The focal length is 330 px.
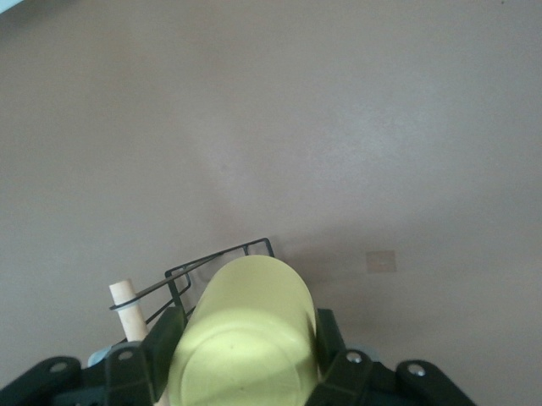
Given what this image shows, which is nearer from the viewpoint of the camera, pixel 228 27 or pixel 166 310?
pixel 166 310

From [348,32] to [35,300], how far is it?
517mm

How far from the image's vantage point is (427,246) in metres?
0.338

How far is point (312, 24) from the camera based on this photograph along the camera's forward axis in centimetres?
35.3

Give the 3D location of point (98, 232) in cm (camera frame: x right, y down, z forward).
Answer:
(-22.2, 3.5, 41.4)

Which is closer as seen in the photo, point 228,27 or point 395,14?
point 395,14

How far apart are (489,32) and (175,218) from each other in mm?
386

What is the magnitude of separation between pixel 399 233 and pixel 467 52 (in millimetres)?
193

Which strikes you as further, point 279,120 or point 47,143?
point 47,143

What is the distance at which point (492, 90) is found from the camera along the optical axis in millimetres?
321

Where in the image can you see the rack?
(216, 266)

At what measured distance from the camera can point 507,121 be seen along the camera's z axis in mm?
319

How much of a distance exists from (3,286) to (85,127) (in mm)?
252

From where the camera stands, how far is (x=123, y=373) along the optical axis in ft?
0.341

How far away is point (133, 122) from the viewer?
399mm

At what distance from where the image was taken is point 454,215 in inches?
13.05

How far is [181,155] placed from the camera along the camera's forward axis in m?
0.389

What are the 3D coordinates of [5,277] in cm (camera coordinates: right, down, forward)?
(-36.8, 10.0, 44.6)
